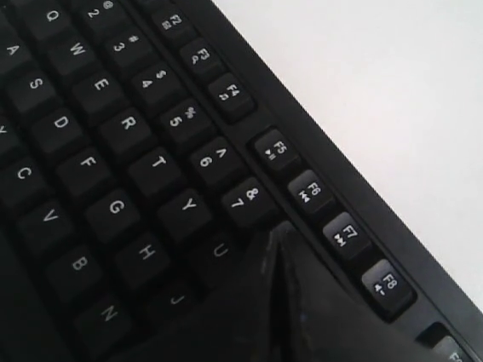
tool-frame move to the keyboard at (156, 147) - Left 4.1 cm, up 2.9 cm and forward 4.0 cm
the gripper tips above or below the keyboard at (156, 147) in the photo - Below
